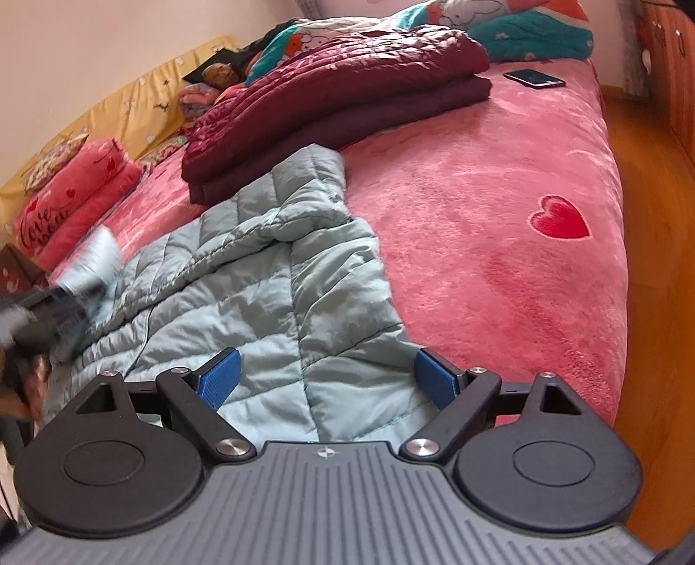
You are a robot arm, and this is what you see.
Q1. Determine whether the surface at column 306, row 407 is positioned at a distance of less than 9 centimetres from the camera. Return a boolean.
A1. False

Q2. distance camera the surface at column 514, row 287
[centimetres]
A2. 16.3 centimetres

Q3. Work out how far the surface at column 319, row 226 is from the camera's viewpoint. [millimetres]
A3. 233 millimetres

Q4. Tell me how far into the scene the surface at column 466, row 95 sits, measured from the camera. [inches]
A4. 13.6 inches

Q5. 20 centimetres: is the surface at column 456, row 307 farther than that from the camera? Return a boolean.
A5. False

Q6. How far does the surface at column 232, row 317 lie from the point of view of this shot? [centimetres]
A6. 20.9 centimetres

